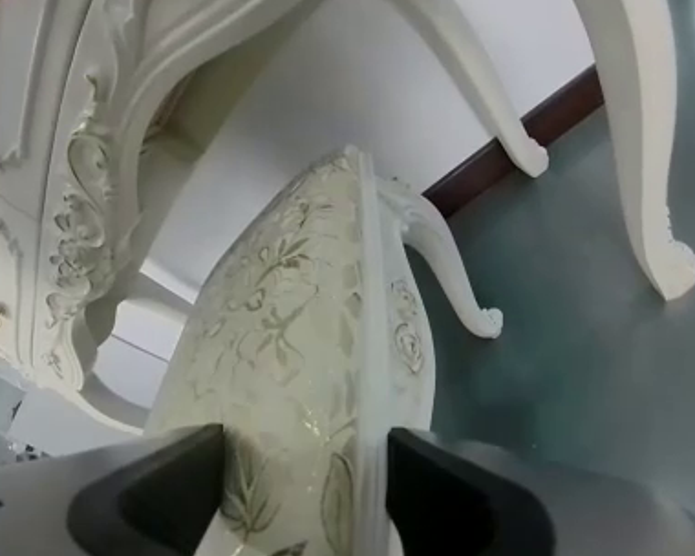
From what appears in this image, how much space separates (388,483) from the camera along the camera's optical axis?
0.08 m

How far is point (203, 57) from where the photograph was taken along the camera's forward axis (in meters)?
0.14

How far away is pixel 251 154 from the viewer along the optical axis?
1.834ft

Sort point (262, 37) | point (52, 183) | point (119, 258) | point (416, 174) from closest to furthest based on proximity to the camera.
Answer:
point (52, 183) → point (119, 258) → point (262, 37) → point (416, 174)

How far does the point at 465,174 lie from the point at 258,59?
54.6 centimetres

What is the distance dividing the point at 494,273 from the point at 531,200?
0.661 feet

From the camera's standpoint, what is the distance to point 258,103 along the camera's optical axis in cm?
48.0

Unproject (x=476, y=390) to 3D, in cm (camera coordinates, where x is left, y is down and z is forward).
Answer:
(-23.4, 19.6, 45.9)

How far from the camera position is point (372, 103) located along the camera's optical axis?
0.53 metres

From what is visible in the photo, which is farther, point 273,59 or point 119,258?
point 273,59

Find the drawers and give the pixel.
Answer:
[116, 19]

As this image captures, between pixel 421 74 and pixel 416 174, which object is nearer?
pixel 421 74

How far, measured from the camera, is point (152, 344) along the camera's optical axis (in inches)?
43.23

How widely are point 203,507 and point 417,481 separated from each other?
0.07 metres

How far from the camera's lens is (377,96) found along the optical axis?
51.9 centimetres

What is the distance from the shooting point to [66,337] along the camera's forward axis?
0.26m

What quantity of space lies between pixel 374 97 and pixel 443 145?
209 millimetres

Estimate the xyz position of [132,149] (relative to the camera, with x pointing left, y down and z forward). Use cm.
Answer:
(15.6, -9.9, 15.8)
